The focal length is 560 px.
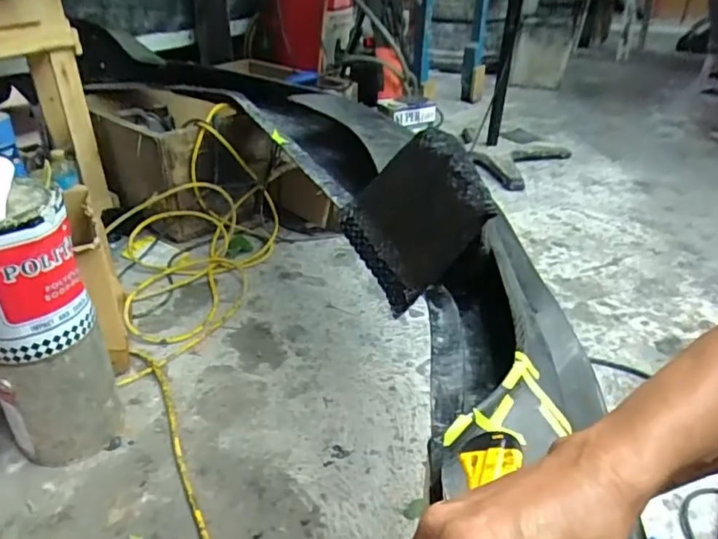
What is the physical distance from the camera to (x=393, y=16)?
5.555 feet

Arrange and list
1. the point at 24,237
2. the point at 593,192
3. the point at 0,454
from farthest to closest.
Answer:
1. the point at 593,192
2. the point at 0,454
3. the point at 24,237

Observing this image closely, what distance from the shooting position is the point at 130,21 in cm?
169.8

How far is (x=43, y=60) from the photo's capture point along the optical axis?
1.356 m

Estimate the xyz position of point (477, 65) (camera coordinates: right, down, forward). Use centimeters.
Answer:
(53.4, -92.5, 260.7)

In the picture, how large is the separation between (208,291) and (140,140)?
0.396 meters

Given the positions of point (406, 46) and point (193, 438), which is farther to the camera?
point (406, 46)

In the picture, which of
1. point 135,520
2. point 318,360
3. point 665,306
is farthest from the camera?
point 665,306

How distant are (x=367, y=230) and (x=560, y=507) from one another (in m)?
0.580

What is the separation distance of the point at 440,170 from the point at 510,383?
338 mm

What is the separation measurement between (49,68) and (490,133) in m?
1.351

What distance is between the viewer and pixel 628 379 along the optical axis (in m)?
1.043

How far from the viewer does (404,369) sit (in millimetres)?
1046

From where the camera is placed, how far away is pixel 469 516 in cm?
24.9

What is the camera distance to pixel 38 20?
1.272m

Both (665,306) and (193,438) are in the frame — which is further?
(665,306)

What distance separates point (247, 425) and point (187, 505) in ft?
0.557

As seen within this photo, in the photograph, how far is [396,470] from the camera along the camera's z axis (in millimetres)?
852

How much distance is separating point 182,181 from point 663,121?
1.930 meters

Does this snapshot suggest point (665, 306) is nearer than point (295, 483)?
No

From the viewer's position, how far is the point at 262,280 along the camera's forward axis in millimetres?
1299

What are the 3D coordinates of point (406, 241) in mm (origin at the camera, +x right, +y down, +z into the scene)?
(61, -37, 745)

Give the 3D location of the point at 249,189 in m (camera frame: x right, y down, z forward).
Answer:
(-0.287, -0.211, 1.453)
